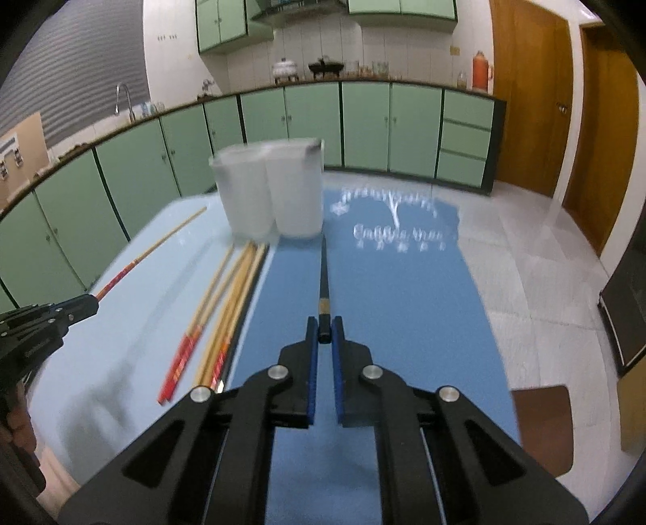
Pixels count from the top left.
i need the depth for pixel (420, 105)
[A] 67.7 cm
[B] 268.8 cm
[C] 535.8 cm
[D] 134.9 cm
D
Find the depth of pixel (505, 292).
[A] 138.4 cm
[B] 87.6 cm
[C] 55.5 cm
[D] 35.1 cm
B
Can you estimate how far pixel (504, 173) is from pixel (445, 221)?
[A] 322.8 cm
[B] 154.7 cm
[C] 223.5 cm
C
